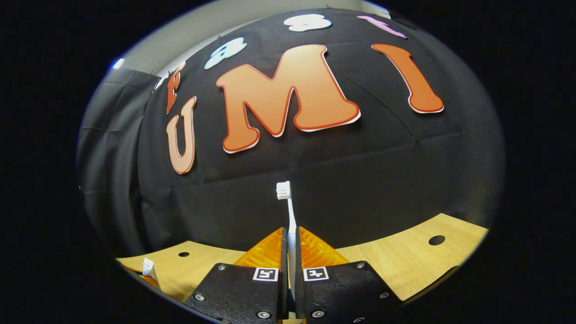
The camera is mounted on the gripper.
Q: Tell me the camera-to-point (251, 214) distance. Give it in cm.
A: 40.8
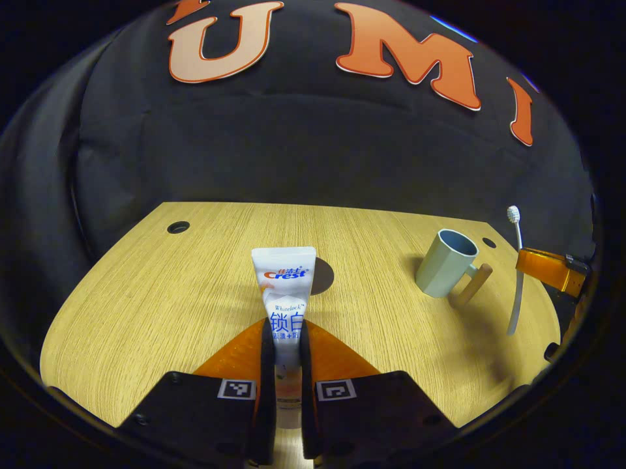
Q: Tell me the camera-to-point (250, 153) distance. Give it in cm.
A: 42.6
